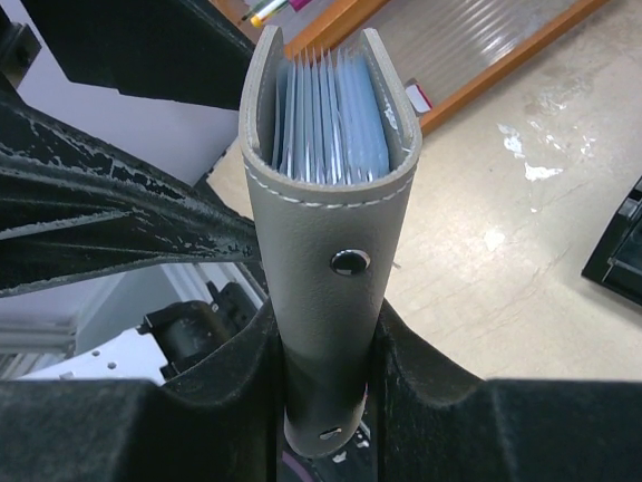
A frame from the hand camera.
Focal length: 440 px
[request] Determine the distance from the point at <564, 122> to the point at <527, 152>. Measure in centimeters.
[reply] 3.9 cm
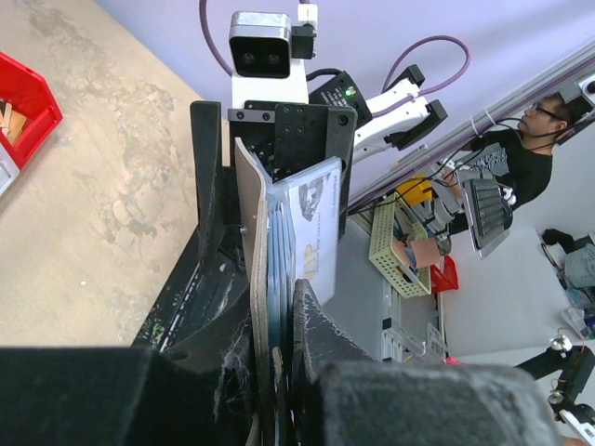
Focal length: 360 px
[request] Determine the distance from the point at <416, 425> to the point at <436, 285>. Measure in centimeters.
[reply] 352.9 cm
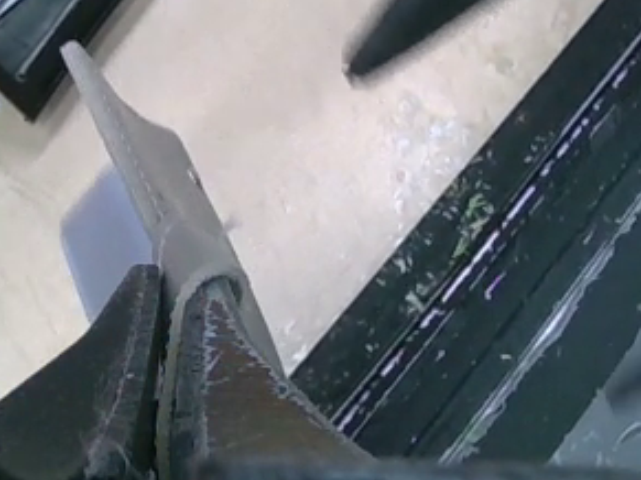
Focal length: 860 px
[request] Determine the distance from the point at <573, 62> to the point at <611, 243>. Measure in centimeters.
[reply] 12.1 cm
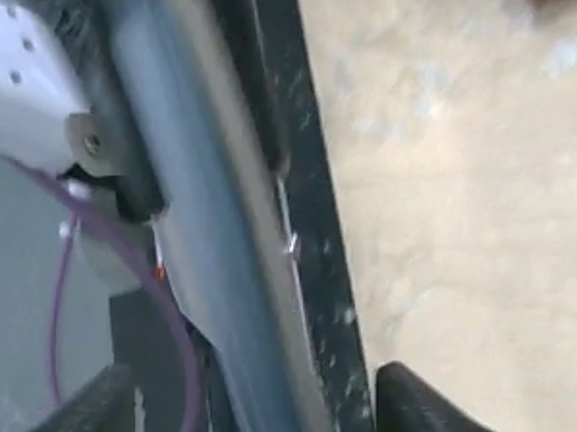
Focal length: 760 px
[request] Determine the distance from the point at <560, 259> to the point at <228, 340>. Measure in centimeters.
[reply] 32.2 cm
